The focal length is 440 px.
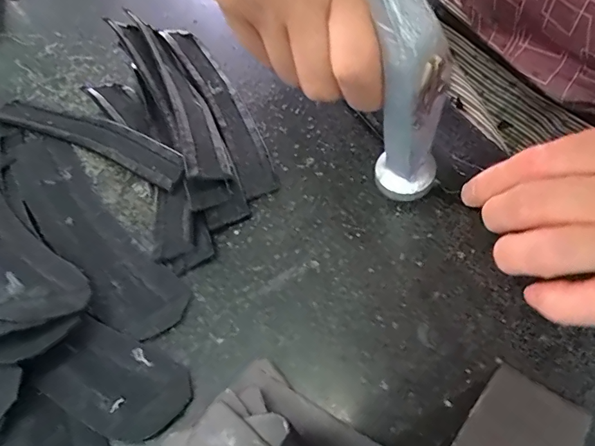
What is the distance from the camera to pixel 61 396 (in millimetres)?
188

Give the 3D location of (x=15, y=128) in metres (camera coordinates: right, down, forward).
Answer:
(-0.177, -0.058, 0.303)

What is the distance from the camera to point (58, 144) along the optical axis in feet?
0.952

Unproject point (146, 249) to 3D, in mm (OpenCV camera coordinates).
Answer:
(-76, 14, 234)

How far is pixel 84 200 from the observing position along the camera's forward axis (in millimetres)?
258

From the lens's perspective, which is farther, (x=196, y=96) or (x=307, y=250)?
(x=196, y=96)

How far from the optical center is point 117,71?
32.9cm

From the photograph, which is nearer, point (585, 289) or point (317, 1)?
point (585, 289)

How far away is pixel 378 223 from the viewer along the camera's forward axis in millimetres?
217

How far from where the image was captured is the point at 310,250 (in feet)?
0.706

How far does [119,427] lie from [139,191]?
12.9cm

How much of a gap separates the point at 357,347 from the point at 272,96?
173mm

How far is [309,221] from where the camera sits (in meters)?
0.226

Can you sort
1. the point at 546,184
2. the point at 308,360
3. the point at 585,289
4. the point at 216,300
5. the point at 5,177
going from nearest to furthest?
the point at 585,289 < the point at 546,184 < the point at 308,360 < the point at 216,300 < the point at 5,177

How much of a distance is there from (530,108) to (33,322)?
31.5cm

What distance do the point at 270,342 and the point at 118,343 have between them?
0.223 ft

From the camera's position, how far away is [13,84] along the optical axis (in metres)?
0.339

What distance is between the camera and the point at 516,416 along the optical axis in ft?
0.489

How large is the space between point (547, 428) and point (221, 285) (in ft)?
0.489

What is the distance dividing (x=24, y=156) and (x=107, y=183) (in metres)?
0.058

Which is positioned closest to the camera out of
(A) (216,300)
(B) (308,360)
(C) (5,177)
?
(B) (308,360)

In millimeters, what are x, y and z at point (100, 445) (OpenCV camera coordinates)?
(-77, 88, 177)
